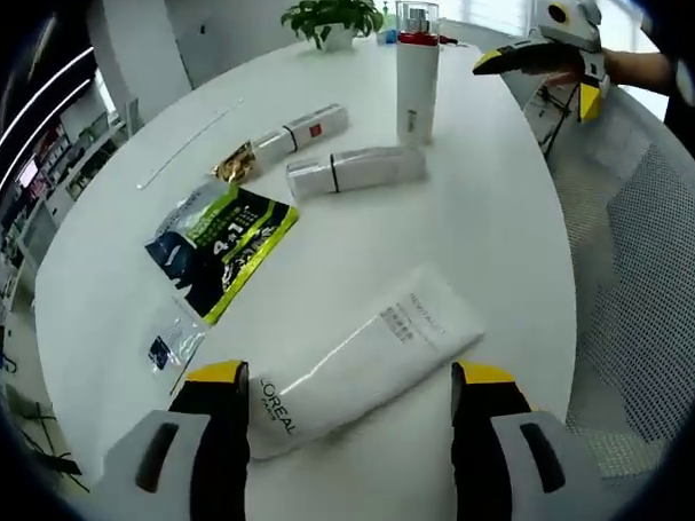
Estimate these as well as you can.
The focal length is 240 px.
distance from camera to pixel (330, 252)? A rough figure will do. Say it as you would aloud.
One hundred eighty-one millimetres.

The green sachet near (220, 250) vs pixel (216, 320): is the first one farther from the camera? Write 1 for yes and 0 for no.
1

How far back from the lens is pixel (218, 314)? A rough figure will do. Say it as you would aloud.
One hundred fifty-nine millimetres.

How far does the camera sit from pixel (447, 213)? A rough figure will do. Say it as you would aloud.
One hundred ninety millimetres.

Tell me the distance from the viewpoint to the white tabletop near (495, 210). A rough figure will do. Say it as you would aloud.
One hundred eighty-nine millimetres.

Tell me which of pixel (467, 244) and pixel (218, 218) is more distant from the lens.
Pixel (218, 218).

how about pixel (527, 208), is it farther than 120 millimetres from the camera
Write 1 for yes and 0 for no.
1

